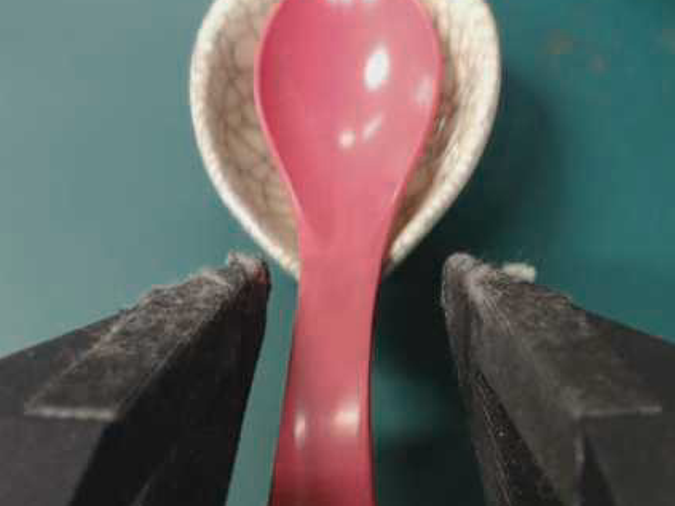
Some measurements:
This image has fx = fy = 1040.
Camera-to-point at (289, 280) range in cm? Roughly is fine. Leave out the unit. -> 21
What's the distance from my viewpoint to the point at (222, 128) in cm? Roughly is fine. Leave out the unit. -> 20
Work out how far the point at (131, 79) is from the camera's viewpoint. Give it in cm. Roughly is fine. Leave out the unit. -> 25
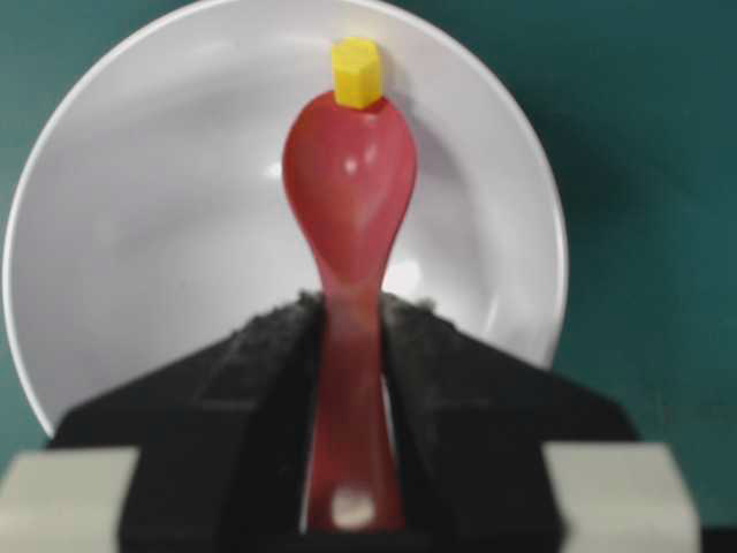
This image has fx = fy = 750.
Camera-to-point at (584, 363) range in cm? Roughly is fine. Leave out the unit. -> 26
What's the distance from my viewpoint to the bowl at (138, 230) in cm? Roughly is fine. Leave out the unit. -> 24
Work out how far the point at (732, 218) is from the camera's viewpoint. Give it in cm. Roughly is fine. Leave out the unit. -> 25
